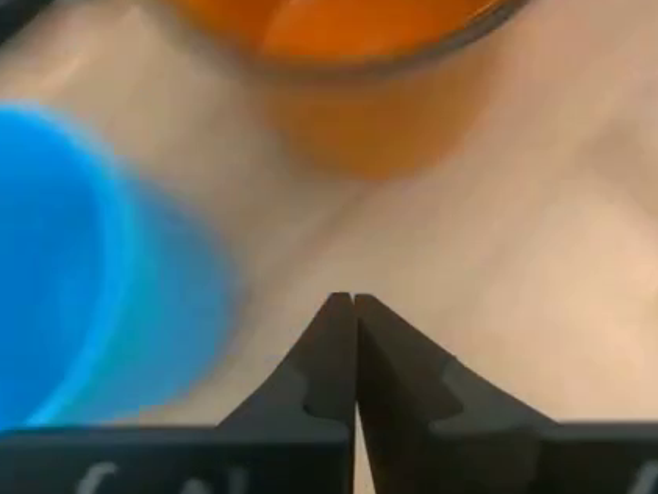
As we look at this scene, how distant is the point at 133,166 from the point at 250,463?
22.4 centimetres

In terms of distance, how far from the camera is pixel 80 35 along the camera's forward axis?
16.80 inches

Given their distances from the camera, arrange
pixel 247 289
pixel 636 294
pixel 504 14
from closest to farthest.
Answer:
pixel 504 14 < pixel 247 289 < pixel 636 294

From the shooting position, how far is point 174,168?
9.05 inches

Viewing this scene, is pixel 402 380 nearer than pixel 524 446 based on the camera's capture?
No

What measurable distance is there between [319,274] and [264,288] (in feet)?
0.078

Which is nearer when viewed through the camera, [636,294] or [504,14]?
[504,14]

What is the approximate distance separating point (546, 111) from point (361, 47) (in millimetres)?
78

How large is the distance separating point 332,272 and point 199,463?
177mm

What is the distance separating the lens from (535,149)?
0.203 m

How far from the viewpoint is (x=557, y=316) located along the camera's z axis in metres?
0.317

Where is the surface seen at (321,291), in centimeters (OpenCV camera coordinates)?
(-0.3, 1.8, 21.1)

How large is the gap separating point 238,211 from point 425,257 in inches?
3.25

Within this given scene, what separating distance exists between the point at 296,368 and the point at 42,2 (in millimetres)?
479

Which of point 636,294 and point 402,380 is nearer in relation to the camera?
point 402,380

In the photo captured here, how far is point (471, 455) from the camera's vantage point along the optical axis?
52 mm

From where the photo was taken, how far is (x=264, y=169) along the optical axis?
22.6 centimetres

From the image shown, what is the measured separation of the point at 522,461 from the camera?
4.2 cm

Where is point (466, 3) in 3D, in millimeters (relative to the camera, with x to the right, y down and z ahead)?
(54, -96, 200)

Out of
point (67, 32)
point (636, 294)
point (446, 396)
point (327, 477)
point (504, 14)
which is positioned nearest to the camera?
point (327, 477)

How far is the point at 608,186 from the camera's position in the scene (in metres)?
0.326

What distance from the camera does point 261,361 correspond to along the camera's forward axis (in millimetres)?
207

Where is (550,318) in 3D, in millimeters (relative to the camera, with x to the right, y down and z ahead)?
(136, 43, 317)
